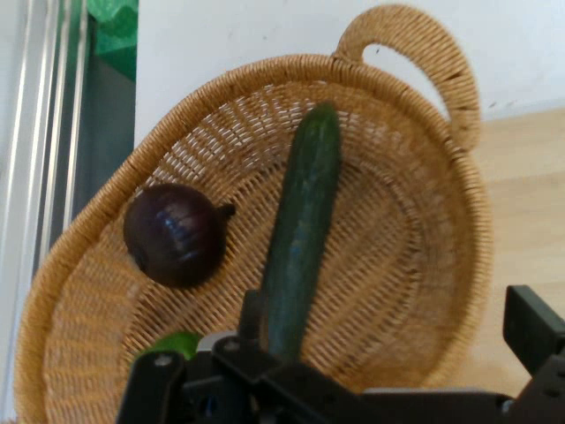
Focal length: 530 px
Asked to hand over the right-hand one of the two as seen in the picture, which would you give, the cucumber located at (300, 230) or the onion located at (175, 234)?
the cucumber
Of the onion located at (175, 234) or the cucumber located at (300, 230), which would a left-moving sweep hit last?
the onion
